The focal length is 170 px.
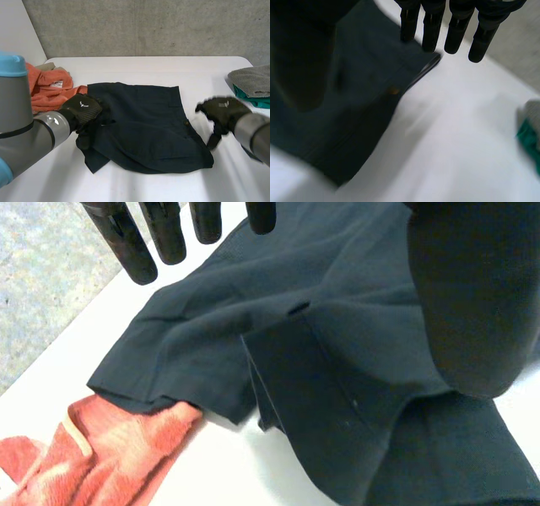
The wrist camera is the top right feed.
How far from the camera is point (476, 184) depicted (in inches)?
10.99

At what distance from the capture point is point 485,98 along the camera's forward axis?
0.44 metres

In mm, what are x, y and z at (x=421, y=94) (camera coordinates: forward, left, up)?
(346, -38, 12)

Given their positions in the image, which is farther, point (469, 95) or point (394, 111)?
point (469, 95)

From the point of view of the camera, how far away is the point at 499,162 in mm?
321

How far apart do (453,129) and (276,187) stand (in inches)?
11.16

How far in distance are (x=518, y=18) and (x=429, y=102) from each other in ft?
1.66

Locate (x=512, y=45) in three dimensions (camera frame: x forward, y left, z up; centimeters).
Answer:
(61.8, -40.9, 20.2)

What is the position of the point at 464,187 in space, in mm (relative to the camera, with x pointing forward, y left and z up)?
(269, -100, -145)

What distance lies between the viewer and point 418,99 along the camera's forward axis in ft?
1.10

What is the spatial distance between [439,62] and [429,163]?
27.9 cm

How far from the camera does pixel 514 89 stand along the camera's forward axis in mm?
562

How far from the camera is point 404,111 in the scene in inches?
12.10

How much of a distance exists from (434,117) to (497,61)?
506 mm

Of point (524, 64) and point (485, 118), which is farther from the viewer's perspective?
point (524, 64)

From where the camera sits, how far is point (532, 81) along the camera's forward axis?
636 millimetres

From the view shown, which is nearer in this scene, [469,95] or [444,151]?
[444,151]

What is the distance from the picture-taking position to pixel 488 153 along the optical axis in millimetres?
323

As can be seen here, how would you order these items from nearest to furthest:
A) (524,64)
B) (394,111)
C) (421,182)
(421,182) → (394,111) → (524,64)

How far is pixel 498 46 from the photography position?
0.64m

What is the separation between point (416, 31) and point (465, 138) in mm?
377

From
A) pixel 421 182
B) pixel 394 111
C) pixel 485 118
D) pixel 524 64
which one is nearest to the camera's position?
pixel 421 182

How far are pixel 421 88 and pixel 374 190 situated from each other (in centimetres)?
21.2
